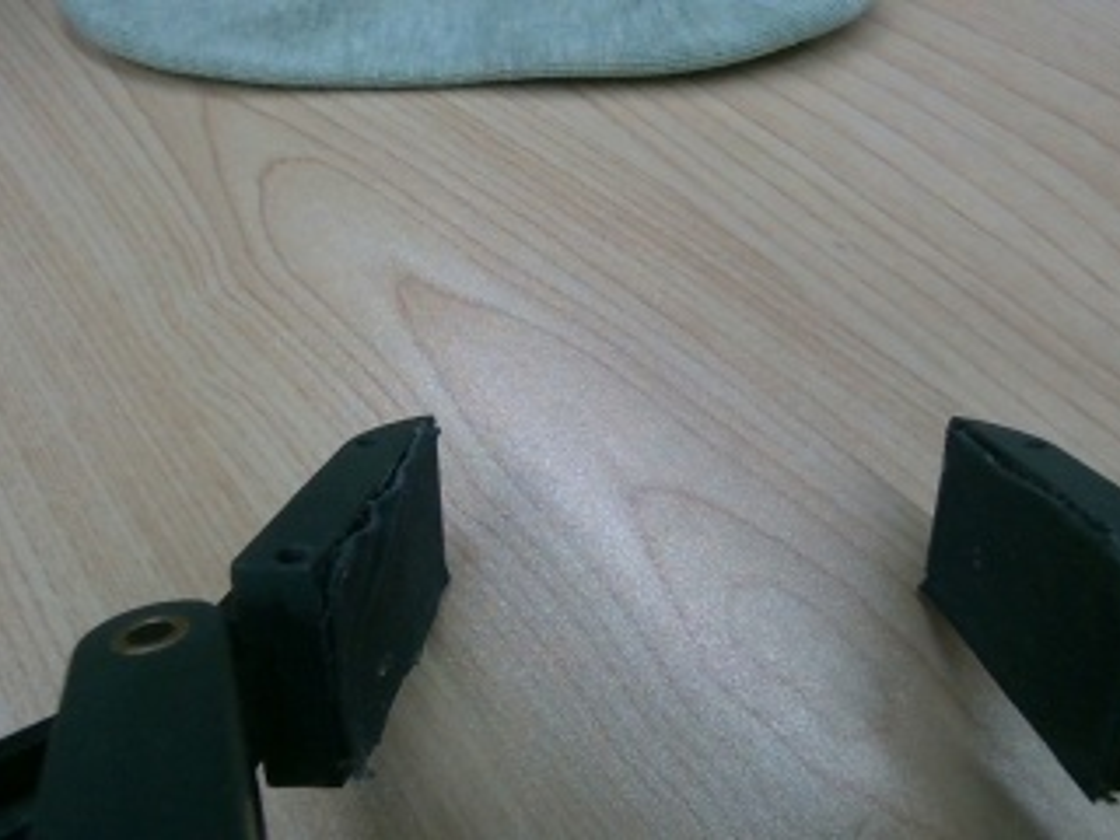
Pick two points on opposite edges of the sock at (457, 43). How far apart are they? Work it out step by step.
True span ≈ 14.7 cm
Opposite edges: (96, 43), (792, 43)
Span in the image = 792 − 96 = 696 px
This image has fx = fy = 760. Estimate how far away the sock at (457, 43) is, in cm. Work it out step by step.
Distance = focal length × true span / span in the image = 760 × 14.7 / 696 = 16.1 cm
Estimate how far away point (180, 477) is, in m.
0.113
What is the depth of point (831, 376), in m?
0.121
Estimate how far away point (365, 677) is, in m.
0.068
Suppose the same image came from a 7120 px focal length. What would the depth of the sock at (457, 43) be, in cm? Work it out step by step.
Distance = focal length × true span / span in the image = 7120 × 14.7 / 696 = 150.4 cm
